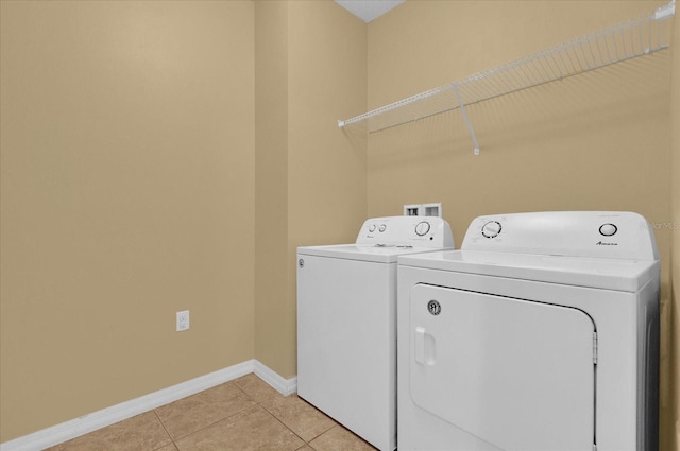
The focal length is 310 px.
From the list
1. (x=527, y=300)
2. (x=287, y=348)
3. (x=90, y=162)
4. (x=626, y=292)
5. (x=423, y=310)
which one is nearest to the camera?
(x=626, y=292)

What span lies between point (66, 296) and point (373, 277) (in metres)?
1.32

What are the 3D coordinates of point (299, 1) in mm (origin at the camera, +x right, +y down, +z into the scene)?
(-233, -1279, 1795)

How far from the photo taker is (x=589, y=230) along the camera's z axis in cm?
112

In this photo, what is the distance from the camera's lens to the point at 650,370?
949 millimetres

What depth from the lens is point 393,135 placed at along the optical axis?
6.82 feet

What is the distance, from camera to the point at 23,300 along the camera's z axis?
1264 millimetres

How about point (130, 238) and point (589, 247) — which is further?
point (130, 238)

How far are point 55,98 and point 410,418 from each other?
1922 millimetres

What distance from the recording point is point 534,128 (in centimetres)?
149

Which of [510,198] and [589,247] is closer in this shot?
[589,247]

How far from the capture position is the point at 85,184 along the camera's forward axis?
1400 millimetres

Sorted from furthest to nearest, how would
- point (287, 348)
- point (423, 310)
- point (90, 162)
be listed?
point (287, 348) → point (90, 162) → point (423, 310)

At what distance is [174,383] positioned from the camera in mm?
1659

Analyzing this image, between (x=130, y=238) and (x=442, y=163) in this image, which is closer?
(x=130, y=238)

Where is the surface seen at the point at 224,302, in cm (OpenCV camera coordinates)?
(-68, 46, 185)

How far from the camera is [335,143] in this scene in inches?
78.5

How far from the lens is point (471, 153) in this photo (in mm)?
1705

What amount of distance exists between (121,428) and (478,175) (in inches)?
82.8

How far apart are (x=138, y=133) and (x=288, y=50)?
0.89 meters

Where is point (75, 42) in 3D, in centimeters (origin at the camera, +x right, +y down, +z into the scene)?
(-115, -80, 138)

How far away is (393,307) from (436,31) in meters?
1.62

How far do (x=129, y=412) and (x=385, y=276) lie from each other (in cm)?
139
